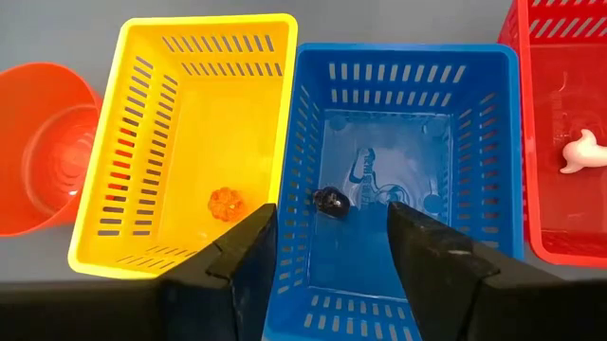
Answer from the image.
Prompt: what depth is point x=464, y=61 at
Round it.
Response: 16 cm.

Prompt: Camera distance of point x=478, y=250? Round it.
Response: 7 cm.

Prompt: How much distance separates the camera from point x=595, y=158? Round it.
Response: 17 cm.

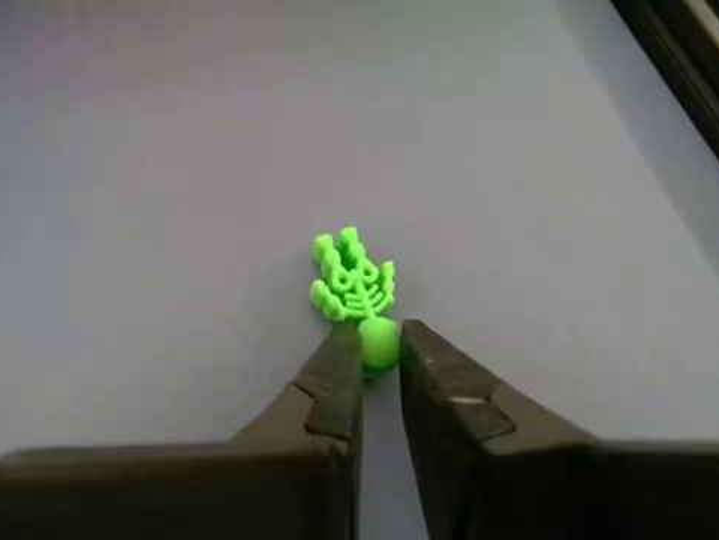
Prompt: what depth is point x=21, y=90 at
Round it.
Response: 13 cm.

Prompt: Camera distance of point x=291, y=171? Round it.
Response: 13 cm.

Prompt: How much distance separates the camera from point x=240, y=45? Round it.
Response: 15 cm.

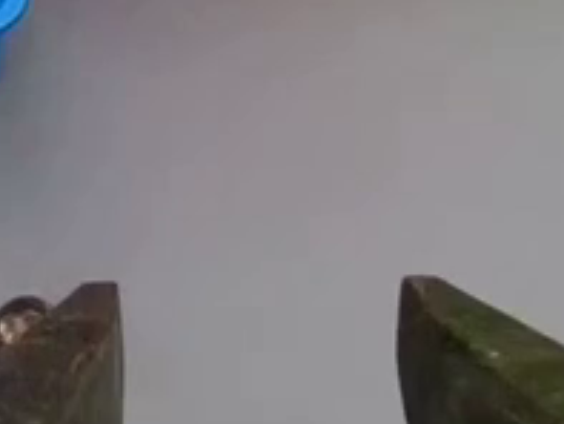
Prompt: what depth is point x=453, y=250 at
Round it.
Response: 24 cm.

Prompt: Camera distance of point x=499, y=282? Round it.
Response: 24 cm.

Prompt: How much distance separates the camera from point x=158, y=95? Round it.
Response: 24 cm.

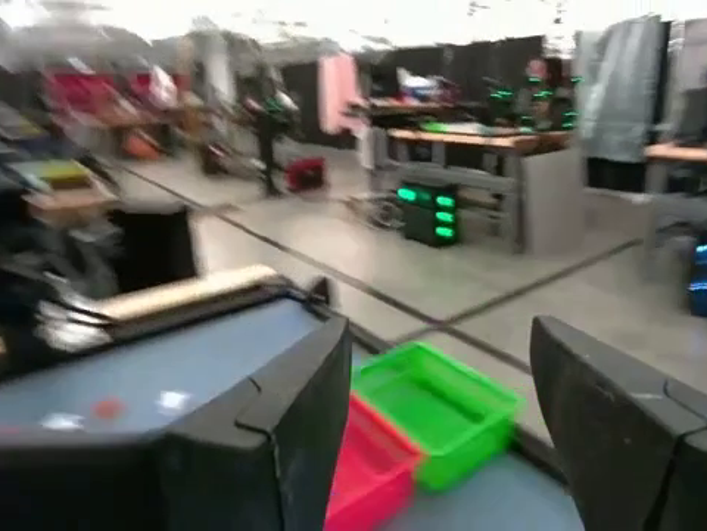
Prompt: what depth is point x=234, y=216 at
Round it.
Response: 475 cm.

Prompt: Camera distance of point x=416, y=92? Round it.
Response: 432 cm.

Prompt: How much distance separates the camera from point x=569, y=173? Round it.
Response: 344 cm.

